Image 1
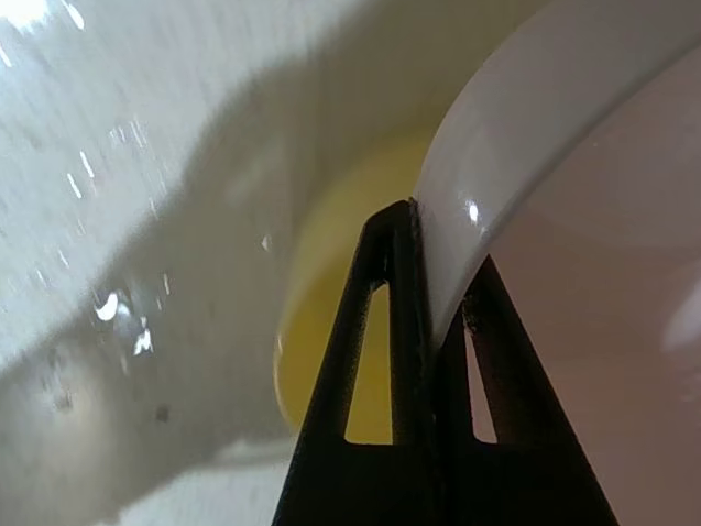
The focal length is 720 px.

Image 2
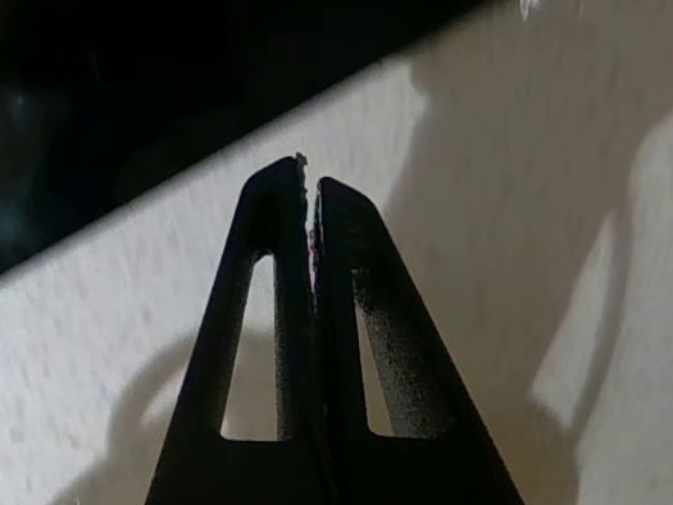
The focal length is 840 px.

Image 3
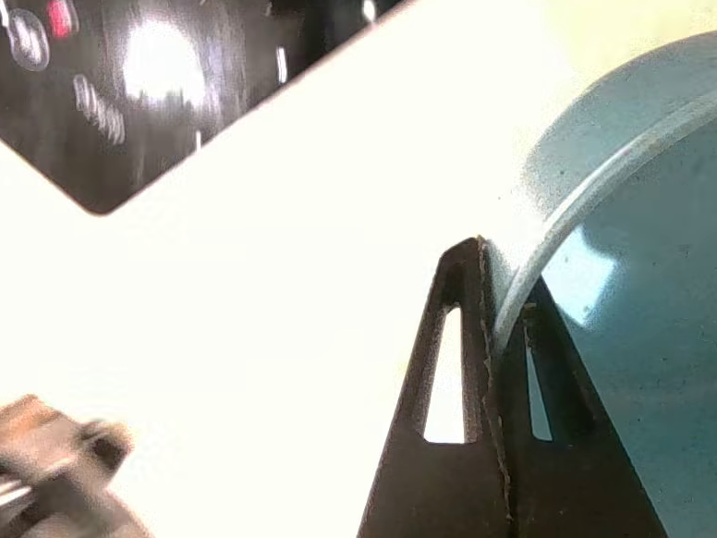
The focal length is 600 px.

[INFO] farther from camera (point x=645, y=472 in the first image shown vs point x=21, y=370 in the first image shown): point x=21, y=370 in the first image shown
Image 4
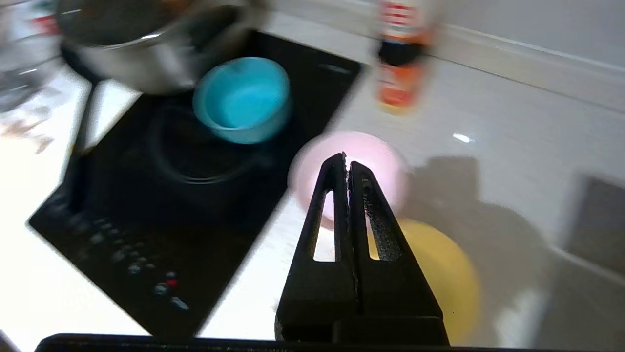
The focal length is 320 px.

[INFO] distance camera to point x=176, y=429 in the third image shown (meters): 0.371
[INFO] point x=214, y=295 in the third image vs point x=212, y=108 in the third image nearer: point x=212, y=108 in the third image
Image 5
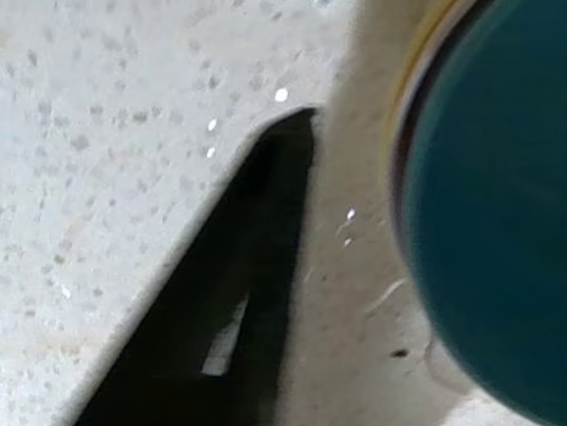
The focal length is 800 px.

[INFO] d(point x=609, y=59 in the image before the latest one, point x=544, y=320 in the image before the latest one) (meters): 0.303
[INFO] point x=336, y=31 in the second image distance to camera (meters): 0.242
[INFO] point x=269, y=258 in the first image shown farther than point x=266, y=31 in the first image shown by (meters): 0.045
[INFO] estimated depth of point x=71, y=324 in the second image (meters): 0.257
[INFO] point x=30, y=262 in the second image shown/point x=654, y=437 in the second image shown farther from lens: point x=654, y=437 in the second image shown
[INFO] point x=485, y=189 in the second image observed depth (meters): 0.276
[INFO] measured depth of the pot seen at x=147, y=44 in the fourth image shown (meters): 0.369
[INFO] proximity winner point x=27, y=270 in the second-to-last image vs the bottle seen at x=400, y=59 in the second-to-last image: bottle seen at x=400, y=59 in the second-to-last image
